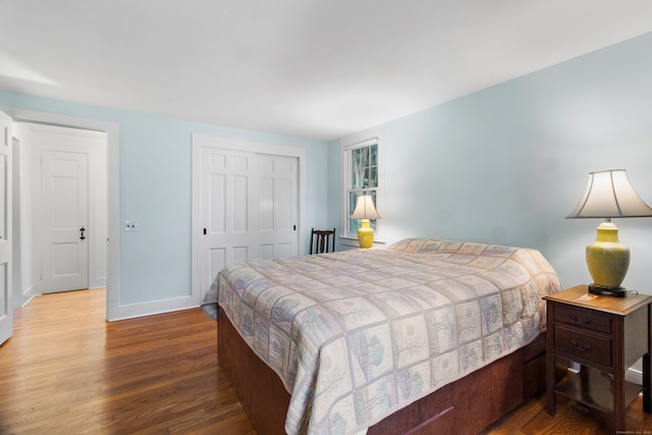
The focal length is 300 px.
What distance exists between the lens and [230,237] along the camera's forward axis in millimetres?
4066

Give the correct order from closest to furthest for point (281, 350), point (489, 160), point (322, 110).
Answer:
point (281, 350) < point (489, 160) < point (322, 110)

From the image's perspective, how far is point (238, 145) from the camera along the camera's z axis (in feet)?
13.3

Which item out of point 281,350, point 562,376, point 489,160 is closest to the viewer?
point 281,350

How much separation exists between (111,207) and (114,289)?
0.90m

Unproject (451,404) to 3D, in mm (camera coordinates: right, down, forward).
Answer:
(603, 899, 1448)

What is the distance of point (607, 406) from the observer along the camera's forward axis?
64.0 inches

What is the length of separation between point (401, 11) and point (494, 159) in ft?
5.22

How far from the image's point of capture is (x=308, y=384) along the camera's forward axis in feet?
3.42

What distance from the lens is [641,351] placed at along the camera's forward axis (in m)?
1.69

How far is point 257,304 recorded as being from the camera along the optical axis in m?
1.53

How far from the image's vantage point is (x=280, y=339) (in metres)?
1.28

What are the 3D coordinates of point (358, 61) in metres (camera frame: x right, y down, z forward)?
(0.24, -1.16, 2.25)

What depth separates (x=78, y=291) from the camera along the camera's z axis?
4.55 metres

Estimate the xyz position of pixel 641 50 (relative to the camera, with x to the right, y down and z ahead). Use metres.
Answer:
(2.01, -1.07, 1.93)

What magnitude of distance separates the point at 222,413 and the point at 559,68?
3.32 metres

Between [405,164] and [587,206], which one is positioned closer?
[587,206]

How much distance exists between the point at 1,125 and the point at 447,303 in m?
3.85

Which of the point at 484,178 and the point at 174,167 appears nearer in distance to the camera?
the point at 484,178

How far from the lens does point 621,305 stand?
158 centimetres

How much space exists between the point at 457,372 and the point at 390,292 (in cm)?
48

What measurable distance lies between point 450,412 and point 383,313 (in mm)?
658

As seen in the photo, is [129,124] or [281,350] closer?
[281,350]
